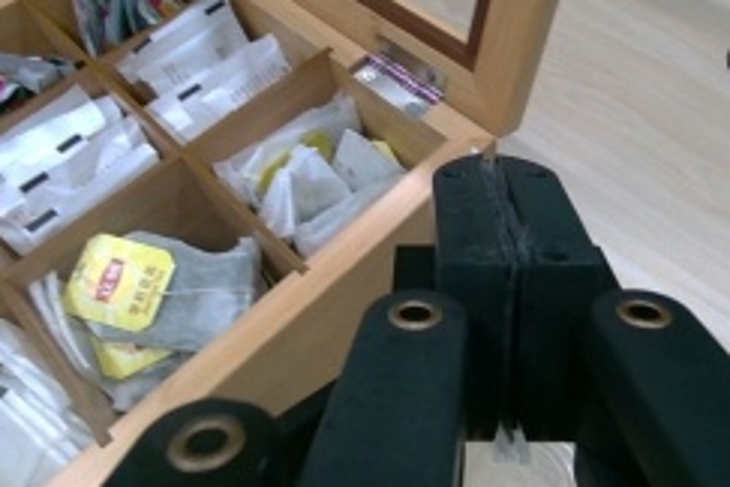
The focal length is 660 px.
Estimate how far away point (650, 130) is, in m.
0.32
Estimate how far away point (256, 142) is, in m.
0.26
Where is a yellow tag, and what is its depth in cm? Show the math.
Position in the image: (121, 278)
Endpoints: (76, 268), (161, 296)
Size in pixels = √((161 − 76)² + (296 − 268)²) = 89 px
True size ≈ 3.1 cm
Depth = focal length × true size ÷ size in pixels = 660 × 3.1 ÷ 89 = 23.0 cm
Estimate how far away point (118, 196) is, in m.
0.22
